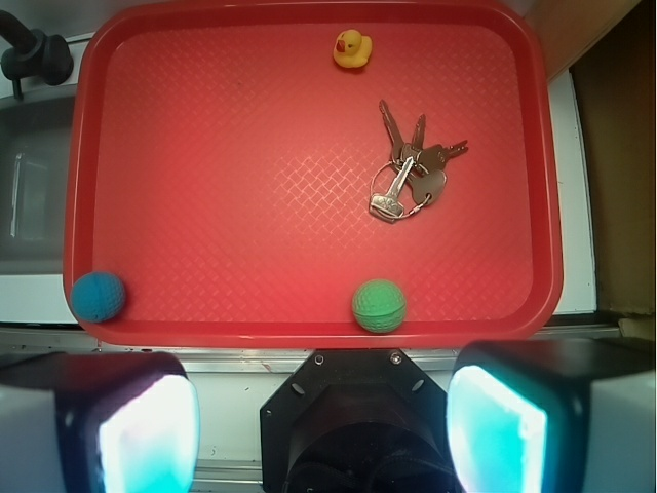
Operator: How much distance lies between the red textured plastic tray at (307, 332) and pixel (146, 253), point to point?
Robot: About 15.6 centimetres
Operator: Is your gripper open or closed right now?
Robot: Your gripper is open, with its two fingers spread apart.
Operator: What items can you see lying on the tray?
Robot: Rubber duck, keys, blue ball, green ball
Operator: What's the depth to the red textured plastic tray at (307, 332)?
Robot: About 27.0 centimetres
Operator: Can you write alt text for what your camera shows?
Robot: A red tray holding a small yellow rubber duck, a bunch of keys, and a blue and a green ball, seen from above between two gripper fingers.
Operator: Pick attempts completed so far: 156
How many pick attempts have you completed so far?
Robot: 156 pick attempts
